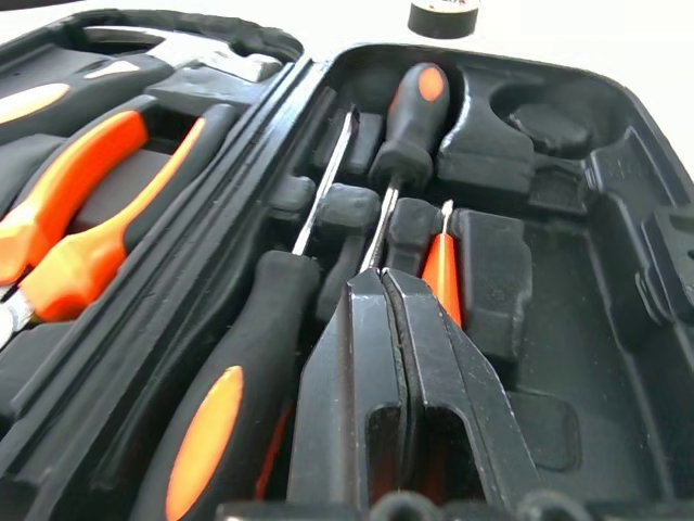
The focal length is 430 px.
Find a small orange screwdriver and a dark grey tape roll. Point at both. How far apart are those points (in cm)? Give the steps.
Small orange screwdriver: pixel (439, 274), depth ≈ 12.1 cm
Dark grey tape roll: pixel (435, 18), depth ≈ 29.9 cm
Gap across the image ≈ 17.9 cm
Depth gap = 29.9 - 12.1 = 17.8 cm
Straight-line distance = sqrt(gap across the image^2 + depth gap^2) = sqrt(17.9^2 + 17.8^2) = 25.2 cm
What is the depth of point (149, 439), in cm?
8.8
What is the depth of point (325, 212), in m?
0.13
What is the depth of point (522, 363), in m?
0.12
